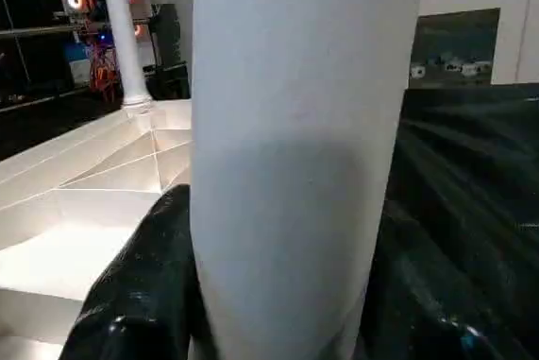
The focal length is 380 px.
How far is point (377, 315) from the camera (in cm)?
6.7
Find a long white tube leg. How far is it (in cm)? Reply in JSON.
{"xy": [304, 27], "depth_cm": 4.7}
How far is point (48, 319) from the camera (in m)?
0.238
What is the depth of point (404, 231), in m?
0.069
